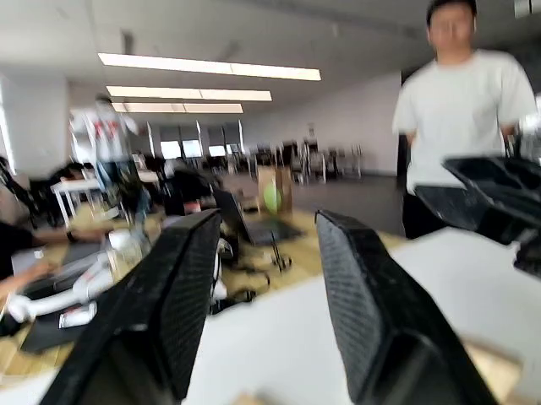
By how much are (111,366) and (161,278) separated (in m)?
0.02

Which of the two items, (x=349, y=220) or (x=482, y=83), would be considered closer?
(x=349, y=220)

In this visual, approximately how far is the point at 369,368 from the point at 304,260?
835mm

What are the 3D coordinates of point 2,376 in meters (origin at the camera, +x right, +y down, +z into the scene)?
(-0.485, 0.307, 0.450)

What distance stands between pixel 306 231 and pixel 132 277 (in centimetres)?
117.1

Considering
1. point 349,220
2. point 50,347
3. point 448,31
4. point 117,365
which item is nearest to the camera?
point 117,365

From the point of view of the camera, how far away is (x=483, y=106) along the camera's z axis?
983 mm

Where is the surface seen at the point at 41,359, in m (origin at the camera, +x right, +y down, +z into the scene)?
(-0.439, 0.293, 0.490)

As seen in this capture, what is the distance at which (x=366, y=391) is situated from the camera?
6.4 centimetres

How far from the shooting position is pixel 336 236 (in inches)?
3.06

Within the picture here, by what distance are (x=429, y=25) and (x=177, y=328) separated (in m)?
1.36

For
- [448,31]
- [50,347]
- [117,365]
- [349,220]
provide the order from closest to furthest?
[117,365], [349,220], [50,347], [448,31]

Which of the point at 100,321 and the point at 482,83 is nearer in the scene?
the point at 100,321

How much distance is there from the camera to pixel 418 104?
108.1cm

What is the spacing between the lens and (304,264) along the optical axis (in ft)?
2.78

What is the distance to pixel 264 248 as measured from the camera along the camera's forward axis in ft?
3.35

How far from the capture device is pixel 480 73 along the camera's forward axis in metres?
0.97

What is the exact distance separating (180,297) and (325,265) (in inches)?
1.90

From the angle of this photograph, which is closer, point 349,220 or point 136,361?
point 136,361

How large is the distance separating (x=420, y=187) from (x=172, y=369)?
21.3 centimetres

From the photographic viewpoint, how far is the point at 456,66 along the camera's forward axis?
1003 mm

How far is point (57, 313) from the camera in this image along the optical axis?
0.59m

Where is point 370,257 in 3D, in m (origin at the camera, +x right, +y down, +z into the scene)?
(0.026, 0.013, 0.066)
